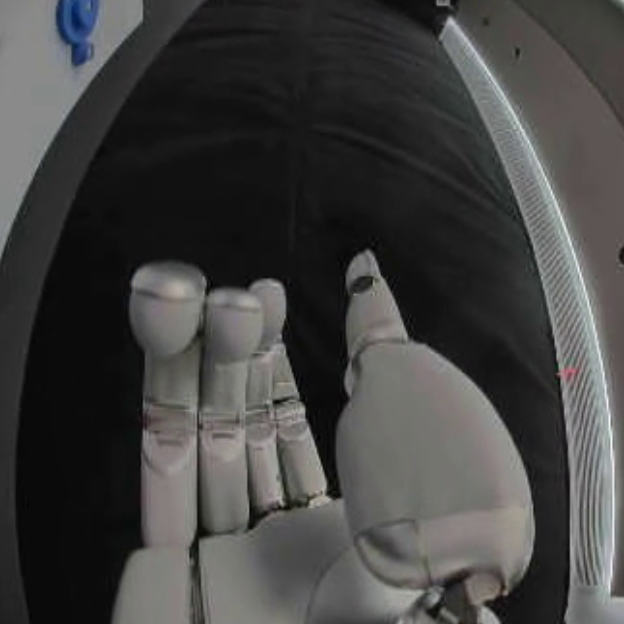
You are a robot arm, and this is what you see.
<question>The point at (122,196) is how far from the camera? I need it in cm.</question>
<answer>67.8 centimetres</answer>
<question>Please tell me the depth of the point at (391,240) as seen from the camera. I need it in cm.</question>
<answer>83.7 centimetres</answer>
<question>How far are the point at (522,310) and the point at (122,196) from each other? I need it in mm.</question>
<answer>1569 millimetres</answer>
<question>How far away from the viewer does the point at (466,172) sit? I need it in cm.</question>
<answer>111.2 centimetres</answer>
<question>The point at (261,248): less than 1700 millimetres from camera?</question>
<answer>yes</answer>
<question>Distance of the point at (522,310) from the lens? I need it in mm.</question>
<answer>931 millimetres</answer>
